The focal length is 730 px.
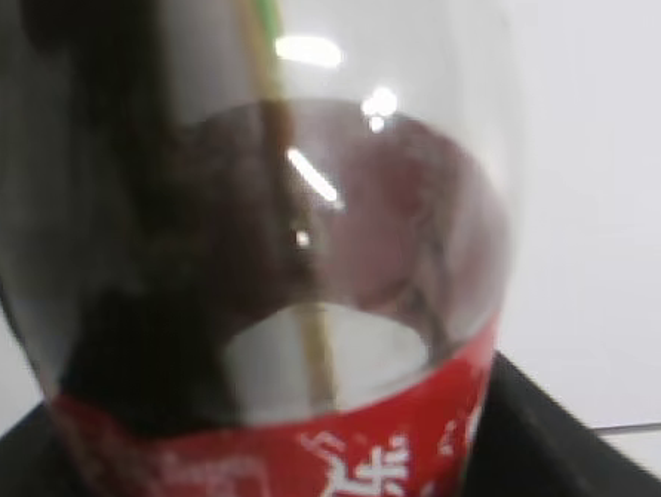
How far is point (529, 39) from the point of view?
50.2 centimetres

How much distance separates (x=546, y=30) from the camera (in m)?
0.503

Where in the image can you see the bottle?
(255,290)

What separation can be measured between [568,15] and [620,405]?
0.277 metres

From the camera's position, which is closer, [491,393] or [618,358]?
[491,393]

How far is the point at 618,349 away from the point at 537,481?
1.580ft

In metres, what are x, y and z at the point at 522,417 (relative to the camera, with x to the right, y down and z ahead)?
(0.025, 0.022, 0.096)

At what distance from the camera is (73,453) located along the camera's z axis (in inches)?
3.39

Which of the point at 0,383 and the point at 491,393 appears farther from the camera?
the point at 0,383

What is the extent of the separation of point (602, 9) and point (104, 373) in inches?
20.09

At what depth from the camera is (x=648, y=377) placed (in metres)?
0.536

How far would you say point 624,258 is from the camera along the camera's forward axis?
0.528m

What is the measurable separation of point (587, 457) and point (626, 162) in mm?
476

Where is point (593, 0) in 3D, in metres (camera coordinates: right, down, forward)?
(0.178, -0.168, 0.507)

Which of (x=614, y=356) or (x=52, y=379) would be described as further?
(x=614, y=356)

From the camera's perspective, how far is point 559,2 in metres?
0.503

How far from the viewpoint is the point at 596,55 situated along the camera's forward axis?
510 mm

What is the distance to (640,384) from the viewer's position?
21.08 inches
